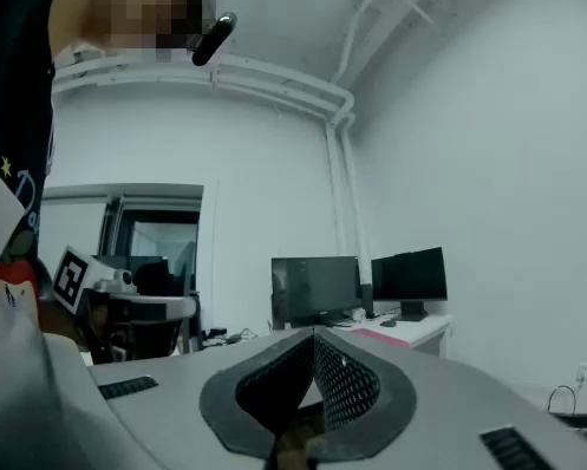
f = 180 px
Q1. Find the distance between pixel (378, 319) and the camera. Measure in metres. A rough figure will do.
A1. Close to 1.08 metres.

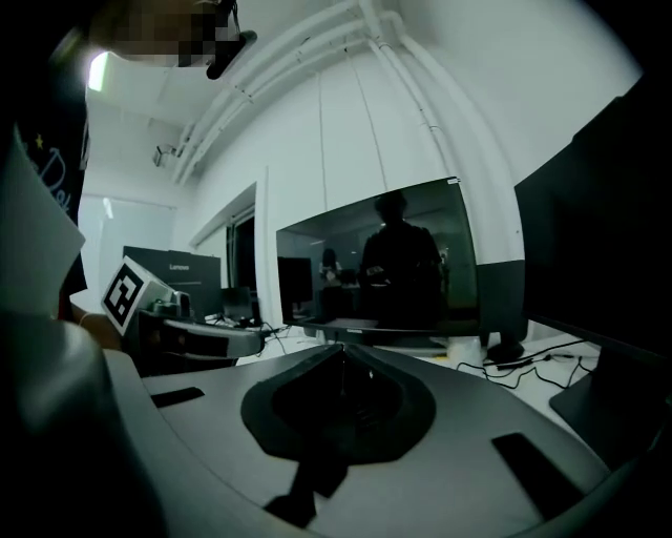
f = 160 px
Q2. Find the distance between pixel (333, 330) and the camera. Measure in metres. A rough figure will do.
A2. Close to 0.47 metres.

